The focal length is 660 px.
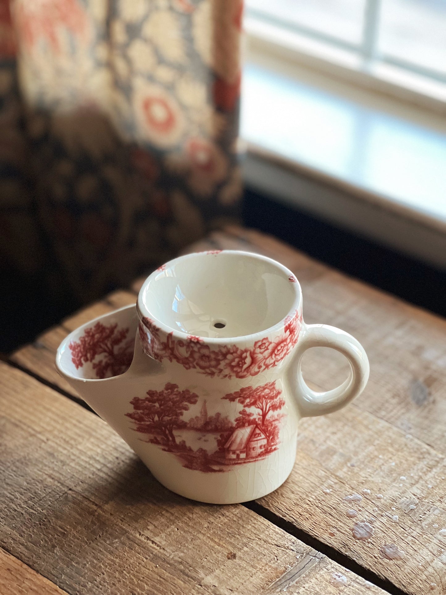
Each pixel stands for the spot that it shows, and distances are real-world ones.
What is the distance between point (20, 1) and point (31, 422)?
2.34 ft

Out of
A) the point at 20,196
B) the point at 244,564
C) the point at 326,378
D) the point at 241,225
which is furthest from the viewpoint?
the point at 20,196

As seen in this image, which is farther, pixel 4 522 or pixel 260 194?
pixel 260 194

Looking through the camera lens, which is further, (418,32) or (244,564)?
(418,32)

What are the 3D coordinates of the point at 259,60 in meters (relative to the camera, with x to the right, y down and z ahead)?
(0.06, -0.42, 1.17)

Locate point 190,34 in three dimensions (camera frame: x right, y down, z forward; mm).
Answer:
(-41, -337, 841)

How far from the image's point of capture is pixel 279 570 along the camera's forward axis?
0.45 meters

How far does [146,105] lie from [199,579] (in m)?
0.71

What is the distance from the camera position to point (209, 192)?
0.97 m

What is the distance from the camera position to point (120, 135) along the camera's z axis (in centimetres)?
103

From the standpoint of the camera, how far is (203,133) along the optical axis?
915 mm

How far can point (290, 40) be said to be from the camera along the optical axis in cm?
115

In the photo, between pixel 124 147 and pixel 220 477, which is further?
pixel 124 147

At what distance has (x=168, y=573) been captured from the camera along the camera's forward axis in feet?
1.46

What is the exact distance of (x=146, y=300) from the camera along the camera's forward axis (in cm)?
46

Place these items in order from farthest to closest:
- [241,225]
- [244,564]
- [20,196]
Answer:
[20,196] → [241,225] → [244,564]

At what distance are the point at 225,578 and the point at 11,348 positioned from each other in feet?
3.14

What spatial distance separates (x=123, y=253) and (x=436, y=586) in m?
0.83

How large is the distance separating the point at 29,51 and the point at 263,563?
0.89m

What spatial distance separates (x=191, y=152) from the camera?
3.13 feet

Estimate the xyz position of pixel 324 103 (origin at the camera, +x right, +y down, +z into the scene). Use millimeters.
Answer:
(163, -313, 1060)

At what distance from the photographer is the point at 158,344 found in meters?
0.43

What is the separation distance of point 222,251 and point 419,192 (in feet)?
1.45
